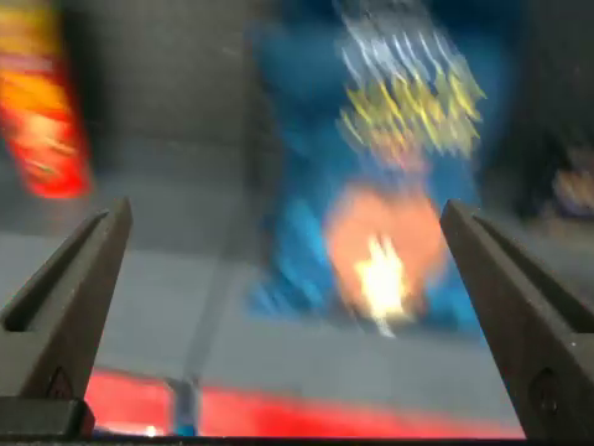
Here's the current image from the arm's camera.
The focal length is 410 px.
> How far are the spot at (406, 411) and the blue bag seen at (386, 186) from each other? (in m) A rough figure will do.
0.15
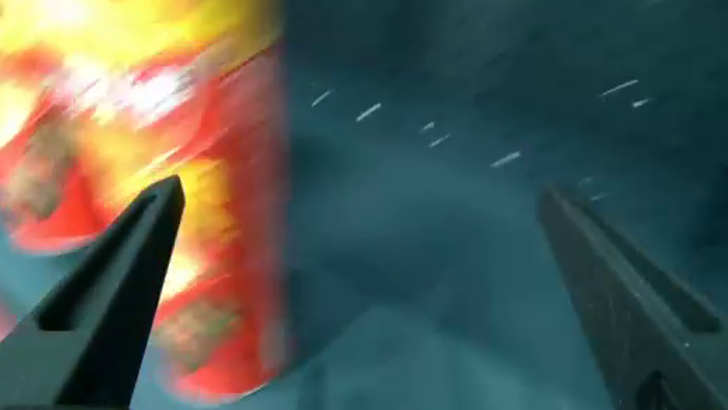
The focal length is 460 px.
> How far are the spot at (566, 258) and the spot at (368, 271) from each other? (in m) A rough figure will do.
0.21
